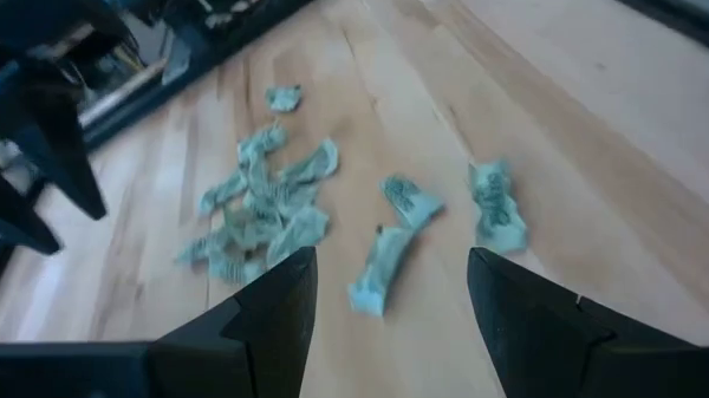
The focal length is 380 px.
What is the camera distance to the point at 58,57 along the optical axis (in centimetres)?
20.2

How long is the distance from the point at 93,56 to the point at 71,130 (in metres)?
0.047

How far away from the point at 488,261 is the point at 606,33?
24.1cm

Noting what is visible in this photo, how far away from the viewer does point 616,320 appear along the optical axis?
6.4cm

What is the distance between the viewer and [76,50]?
221 mm

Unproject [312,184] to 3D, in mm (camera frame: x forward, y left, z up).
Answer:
(306, 33, 11)

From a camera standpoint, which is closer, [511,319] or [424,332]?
[511,319]

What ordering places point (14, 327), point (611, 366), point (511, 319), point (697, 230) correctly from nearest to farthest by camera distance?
1. point (611, 366)
2. point (511, 319)
3. point (697, 230)
4. point (14, 327)

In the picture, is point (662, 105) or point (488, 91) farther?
point (488, 91)

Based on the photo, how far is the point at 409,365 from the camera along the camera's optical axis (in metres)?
0.197

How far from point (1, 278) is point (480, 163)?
60.7 centimetres

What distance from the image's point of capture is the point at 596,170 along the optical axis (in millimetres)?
204

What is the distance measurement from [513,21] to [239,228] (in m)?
0.272

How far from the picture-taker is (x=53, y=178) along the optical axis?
198 mm

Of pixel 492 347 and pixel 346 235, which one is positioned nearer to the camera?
pixel 492 347

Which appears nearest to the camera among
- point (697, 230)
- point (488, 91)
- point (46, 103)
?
point (697, 230)

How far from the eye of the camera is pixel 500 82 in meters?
0.272

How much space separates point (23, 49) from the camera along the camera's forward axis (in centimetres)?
17.5

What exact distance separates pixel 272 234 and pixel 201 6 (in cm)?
39.2

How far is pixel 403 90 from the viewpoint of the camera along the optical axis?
0.318m

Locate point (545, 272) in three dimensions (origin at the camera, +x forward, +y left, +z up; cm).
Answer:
(18.9, -9.5, -3.7)

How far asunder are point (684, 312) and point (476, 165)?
0.406ft

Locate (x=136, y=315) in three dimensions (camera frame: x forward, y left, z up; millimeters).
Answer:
(326, 185, -100)
